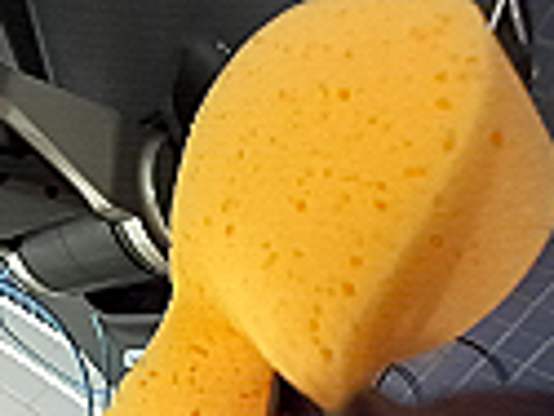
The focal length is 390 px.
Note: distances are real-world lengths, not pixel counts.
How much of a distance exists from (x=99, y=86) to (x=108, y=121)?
0.506 ft

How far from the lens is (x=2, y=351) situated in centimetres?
95.1

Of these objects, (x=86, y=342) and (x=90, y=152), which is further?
(x=86, y=342)

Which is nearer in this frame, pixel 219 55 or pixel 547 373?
pixel 219 55

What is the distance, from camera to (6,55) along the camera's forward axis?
388 millimetres

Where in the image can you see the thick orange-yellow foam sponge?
[356, 201]

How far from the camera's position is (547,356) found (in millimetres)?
644

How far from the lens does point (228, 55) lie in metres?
0.303

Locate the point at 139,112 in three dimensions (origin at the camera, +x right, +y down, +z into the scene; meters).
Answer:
(-0.138, -0.096, 0.378)

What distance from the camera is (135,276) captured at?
0.989 ft

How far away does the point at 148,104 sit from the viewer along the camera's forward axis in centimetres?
37.2

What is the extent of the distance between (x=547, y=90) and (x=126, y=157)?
20.03 inches

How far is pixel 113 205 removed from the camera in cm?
25.5

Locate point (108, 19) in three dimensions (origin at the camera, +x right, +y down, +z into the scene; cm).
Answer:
(-16.6, -18.6, 36.9)

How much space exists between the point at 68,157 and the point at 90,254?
0.283 ft

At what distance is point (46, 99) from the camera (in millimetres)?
237

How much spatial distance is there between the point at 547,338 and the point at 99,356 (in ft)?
2.169

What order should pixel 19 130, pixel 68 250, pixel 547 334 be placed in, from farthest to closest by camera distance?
pixel 547 334
pixel 68 250
pixel 19 130
